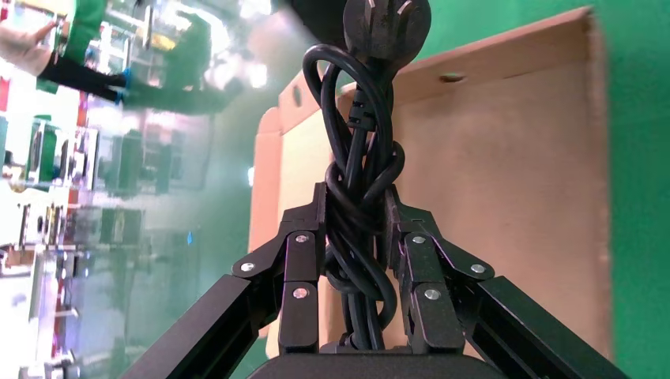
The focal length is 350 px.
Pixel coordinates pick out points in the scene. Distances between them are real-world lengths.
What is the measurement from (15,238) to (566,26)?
5196 mm

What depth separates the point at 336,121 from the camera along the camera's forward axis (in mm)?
155

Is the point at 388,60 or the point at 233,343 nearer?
the point at 233,343

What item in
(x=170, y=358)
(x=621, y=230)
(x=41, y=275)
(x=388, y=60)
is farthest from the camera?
(x=41, y=275)

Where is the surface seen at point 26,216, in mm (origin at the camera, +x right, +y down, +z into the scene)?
(-3503, 264, 3854)

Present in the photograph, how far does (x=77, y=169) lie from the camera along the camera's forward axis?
4.172 metres

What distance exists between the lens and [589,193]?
0.659ft

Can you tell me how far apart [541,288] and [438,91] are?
15.9cm

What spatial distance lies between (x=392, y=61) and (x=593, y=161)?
0.147m

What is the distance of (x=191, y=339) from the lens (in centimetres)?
8.2

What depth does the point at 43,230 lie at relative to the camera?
393.8 centimetres

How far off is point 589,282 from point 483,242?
0.065m

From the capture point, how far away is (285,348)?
3.21 inches

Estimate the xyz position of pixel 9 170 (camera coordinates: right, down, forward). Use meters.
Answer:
(-3.615, -0.258, 3.779)

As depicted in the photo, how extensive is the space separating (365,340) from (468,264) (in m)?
0.069

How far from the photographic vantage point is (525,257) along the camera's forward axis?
0.732 feet

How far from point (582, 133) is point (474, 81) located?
80 millimetres

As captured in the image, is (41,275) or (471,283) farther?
(41,275)

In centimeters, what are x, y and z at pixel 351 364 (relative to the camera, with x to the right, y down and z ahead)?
(0.3, 3.5, 7.1)

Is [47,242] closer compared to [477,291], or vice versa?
[477,291]

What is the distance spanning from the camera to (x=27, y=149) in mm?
3875

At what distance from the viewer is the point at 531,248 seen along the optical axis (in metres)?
0.221

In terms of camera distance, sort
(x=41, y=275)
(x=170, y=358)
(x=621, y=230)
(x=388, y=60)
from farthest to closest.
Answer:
(x=41, y=275)
(x=621, y=230)
(x=388, y=60)
(x=170, y=358)
